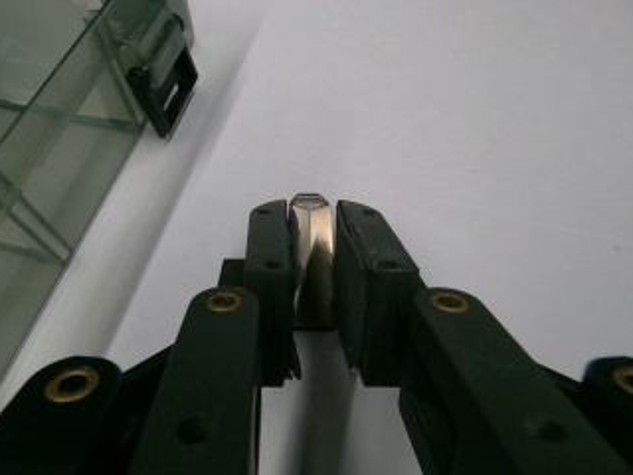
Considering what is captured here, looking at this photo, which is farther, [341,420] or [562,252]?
[562,252]

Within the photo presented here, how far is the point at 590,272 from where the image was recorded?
0.118m

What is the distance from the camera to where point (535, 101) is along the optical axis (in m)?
0.148

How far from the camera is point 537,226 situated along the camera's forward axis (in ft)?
0.409

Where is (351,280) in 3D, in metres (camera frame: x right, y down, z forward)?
(0.007, 0.008, 0.085)

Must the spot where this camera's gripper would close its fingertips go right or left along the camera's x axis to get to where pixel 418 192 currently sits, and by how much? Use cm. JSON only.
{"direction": "right", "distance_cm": 2.9}

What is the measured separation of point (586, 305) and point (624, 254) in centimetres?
2.0

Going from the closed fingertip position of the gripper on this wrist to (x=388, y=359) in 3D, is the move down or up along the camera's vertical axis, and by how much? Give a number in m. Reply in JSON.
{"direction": "down", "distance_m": 0.021}

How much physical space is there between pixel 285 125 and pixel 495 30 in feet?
0.299

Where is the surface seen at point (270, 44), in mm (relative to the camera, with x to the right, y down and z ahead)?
(-18, -72, 160)

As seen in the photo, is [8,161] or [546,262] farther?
[546,262]

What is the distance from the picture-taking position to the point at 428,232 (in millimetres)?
122

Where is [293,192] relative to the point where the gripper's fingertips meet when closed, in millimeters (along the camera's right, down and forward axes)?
(-8, -15, 15)

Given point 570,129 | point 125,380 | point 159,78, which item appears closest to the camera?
point 125,380

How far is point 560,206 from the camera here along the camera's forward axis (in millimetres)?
128

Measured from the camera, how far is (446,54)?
0.522 ft

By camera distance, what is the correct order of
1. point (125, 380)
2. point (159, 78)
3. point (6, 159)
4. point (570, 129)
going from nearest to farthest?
point (125, 380) → point (6, 159) → point (159, 78) → point (570, 129)

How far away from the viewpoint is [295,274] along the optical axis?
0.310 ft

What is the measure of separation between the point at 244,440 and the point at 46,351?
0.267ft

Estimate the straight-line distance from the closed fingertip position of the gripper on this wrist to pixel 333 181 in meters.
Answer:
0.026

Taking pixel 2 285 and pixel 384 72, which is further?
pixel 384 72

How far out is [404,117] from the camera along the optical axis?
143 millimetres

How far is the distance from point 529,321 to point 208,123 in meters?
0.110

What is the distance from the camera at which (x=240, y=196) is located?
126 mm

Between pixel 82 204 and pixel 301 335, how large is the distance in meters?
0.071

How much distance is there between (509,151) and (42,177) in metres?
0.131

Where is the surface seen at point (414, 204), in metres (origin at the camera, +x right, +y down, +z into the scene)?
(0.028, -0.009, 0.127)
